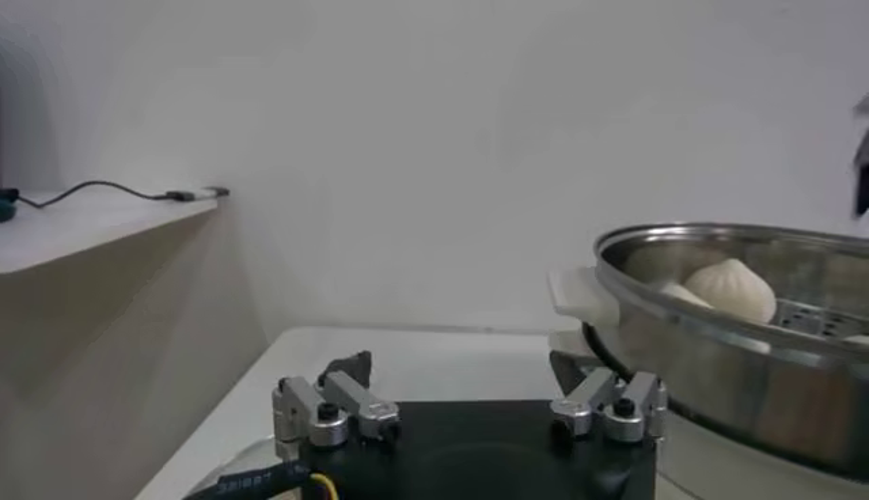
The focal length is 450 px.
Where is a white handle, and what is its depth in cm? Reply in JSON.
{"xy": [584, 300], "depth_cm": 32.9}
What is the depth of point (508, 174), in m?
0.644
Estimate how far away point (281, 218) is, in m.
0.698
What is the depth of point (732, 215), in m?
0.632
